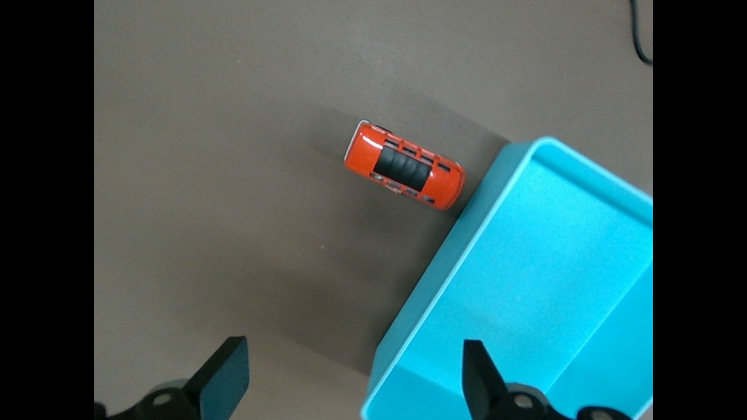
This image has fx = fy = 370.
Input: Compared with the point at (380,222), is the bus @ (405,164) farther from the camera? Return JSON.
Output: {"result": false}
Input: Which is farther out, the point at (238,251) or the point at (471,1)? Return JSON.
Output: {"result": "point at (238,251)"}
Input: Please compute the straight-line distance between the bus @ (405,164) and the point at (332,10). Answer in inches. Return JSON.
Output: {"result_in": 6.7}
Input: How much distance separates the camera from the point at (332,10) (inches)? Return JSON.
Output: {"result_in": 14.2}
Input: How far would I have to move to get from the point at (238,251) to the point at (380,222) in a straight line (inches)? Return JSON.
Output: {"result_in": 6.7}
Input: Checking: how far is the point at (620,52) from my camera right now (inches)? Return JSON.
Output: {"result_in": 14.0}
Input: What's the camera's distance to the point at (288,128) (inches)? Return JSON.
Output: {"result_in": 15.4}
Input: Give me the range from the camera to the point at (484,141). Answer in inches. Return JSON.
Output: {"result_in": 15.1}
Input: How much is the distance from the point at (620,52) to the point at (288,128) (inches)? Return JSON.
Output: {"result_in": 13.6}
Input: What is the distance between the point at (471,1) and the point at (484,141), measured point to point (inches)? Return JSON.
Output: {"result_in": 5.3}
